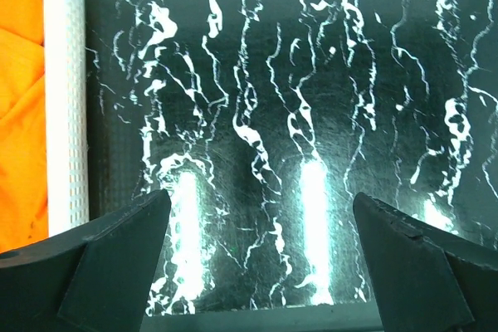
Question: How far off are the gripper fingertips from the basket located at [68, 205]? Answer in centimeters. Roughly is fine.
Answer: 15 cm

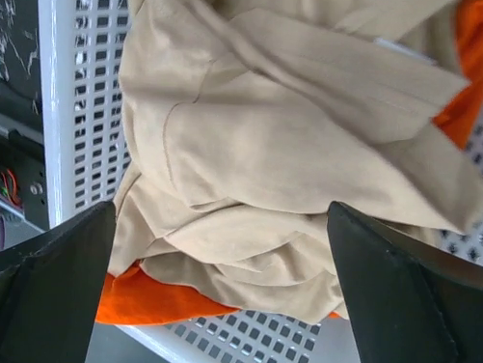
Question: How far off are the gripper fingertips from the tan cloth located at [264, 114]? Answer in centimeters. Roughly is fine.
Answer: 6 cm

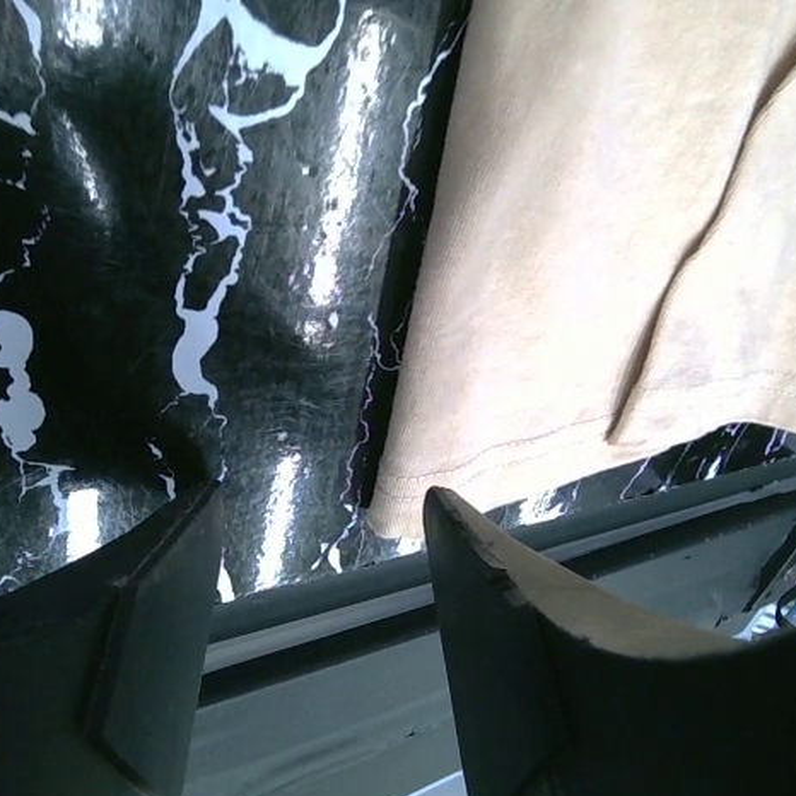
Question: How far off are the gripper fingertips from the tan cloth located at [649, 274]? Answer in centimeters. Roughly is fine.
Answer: 11 cm

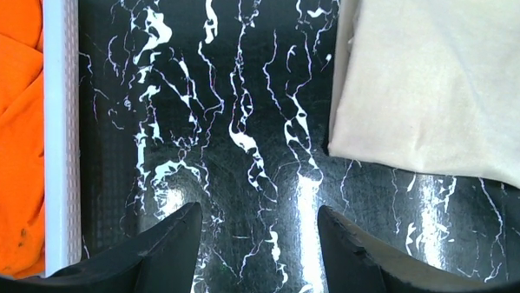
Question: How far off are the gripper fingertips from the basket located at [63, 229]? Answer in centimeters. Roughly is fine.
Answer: 15 cm

